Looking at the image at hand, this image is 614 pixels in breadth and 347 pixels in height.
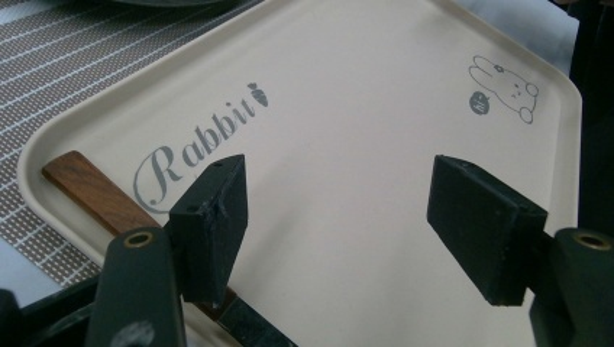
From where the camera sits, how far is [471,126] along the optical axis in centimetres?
25.0

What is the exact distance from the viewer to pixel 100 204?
131 millimetres

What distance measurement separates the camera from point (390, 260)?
17.0 cm

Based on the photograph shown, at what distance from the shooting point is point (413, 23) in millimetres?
306

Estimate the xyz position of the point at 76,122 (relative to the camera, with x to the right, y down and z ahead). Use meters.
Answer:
(-0.110, -0.025, 0.149)

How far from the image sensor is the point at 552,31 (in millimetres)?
392

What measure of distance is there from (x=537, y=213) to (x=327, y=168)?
4.91 inches

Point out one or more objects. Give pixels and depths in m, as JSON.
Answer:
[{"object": "wooden handle", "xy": [90, 190], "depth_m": 0.133}]

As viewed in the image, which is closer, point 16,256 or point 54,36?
point 16,256

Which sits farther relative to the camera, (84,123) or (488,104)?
(488,104)

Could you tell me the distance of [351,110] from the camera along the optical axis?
21.9 centimetres

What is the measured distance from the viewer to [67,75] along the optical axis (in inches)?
6.77

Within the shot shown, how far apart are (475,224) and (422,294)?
0.313 feet

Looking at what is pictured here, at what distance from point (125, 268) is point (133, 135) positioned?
121 millimetres

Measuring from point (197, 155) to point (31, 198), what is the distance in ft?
0.230

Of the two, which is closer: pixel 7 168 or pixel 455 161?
pixel 455 161

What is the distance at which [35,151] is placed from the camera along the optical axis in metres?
0.134

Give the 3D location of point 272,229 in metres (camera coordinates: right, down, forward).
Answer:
(-0.017, 0.028, 0.160)
